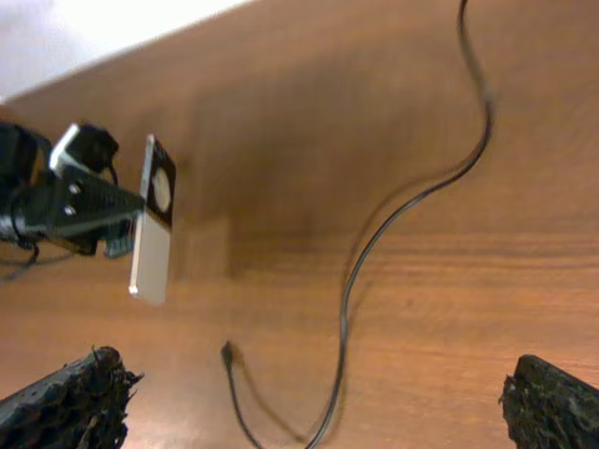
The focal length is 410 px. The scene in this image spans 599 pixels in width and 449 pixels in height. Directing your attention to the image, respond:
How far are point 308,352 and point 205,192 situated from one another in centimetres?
25.4

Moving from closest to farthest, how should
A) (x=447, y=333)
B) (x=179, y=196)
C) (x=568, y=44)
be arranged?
1. (x=447, y=333)
2. (x=568, y=44)
3. (x=179, y=196)

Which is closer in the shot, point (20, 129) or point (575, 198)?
point (575, 198)

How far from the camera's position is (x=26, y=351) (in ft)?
2.023

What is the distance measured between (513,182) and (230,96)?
390 millimetres

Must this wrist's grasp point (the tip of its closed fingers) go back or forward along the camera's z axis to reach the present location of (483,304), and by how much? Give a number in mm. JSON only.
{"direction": "forward", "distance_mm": 227}

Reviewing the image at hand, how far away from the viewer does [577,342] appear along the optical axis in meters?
0.282

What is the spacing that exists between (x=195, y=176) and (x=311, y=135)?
6.99 inches

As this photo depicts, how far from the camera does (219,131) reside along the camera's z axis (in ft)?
1.832

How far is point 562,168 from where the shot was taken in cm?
32.3

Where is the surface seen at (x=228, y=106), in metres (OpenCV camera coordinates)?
(-0.097, -0.163, 0.564)

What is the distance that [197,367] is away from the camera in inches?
17.70

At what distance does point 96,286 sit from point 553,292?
55.7cm

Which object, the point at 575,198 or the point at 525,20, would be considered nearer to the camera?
the point at 575,198

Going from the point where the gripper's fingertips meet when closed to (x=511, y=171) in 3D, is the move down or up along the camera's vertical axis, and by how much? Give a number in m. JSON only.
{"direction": "up", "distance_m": 0.081}

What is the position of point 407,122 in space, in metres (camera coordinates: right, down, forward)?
(0.112, -0.105, 0.413)

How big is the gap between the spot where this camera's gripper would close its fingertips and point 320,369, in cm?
30.0

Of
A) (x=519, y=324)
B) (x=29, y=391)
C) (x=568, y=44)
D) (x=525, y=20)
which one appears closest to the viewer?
(x=29, y=391)

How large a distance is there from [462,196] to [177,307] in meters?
0.344

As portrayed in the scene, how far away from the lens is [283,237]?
445 millimetres

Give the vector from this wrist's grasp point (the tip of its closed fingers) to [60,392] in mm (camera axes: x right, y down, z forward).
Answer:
(-48, -4, -20)

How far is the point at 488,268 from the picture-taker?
0.328 meters

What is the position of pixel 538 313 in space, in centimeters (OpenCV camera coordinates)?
(18.4, 6.8, 30.0)

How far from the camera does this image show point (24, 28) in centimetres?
72.2

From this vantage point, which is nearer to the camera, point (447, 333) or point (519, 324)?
point (519, 324)

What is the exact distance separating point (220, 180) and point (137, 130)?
0.226 meters

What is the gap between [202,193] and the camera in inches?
21.03
